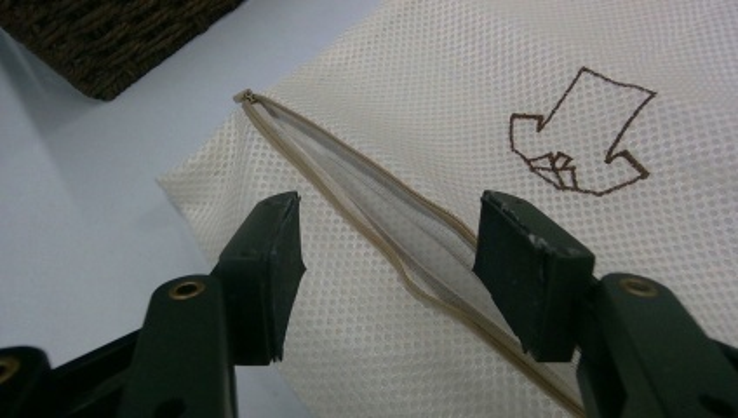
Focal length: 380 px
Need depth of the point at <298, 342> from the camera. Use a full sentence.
The range from the camera to the point at <298, 342> is 0.151 meters.
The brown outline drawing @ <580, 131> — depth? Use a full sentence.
Looking through the camera, the brown outline drawing @ <580, 131> is about 0.174 meters away.
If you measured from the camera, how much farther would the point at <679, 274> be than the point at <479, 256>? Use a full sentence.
Seen from the camera, the point at <679, 274> lies further off than the point at <479, 256> by about 0.040 meters.
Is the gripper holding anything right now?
No, its fingers are open with nothing gripped between them.
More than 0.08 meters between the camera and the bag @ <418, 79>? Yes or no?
Yes
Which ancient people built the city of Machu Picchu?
Machu Picchu was built by the Inca in the fifteenth century.
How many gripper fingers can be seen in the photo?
Two fingers
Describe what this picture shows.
A two-fingered black gripper is above a whitish mesh bag with an open tan zipper and a brown stitched outline, lying on a pale surface with part of a dark brown woven object in the corner.
